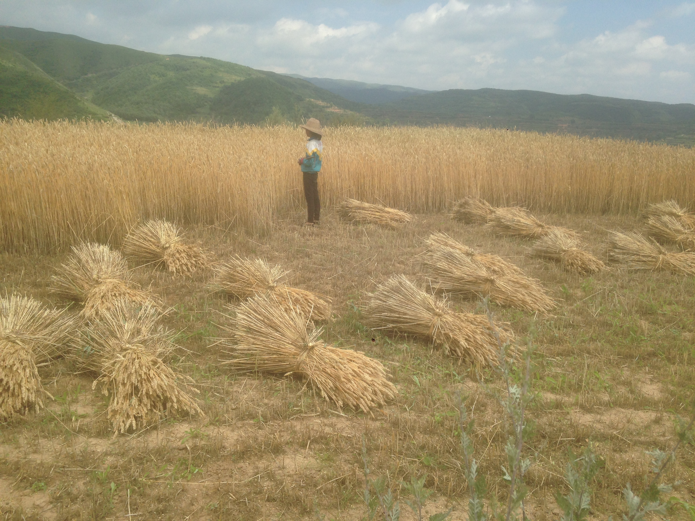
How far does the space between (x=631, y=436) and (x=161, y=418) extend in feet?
8.61

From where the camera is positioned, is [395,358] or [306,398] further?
[395,358]

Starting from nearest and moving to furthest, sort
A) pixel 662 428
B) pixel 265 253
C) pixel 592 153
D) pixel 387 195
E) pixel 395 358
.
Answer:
1. pixel 662 428
2. pixel 395 358
3. pixel 265 253
4. pixel 387 195
5. pixel 592 153

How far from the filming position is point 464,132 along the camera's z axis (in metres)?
17.4

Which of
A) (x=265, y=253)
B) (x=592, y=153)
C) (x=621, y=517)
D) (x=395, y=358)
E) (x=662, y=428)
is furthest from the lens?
(x=592, y=153)

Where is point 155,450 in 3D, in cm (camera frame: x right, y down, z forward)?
(-96, 96, 234)

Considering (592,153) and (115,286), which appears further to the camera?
(592,153)

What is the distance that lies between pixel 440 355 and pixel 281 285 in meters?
1.54

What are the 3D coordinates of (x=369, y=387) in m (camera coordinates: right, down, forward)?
(0.13, 0.76, 2.79)

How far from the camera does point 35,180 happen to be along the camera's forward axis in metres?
5.35

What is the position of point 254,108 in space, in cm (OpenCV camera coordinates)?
(-632, -1031, 3162)

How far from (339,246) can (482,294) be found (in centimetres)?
227

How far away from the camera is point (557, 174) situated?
8617 mm

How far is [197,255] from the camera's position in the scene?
5.23m

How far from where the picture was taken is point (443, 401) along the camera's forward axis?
9.41 feet

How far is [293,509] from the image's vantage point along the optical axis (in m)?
2.03

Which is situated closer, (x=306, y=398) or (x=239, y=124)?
(x=306, y=398)

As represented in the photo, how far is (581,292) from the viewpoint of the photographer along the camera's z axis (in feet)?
16.1

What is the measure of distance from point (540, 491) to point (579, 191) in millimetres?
7721

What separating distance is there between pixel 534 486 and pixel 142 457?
1898 millimetres

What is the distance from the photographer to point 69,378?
9.87ft

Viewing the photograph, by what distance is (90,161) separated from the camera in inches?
234

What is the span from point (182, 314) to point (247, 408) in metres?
1.63
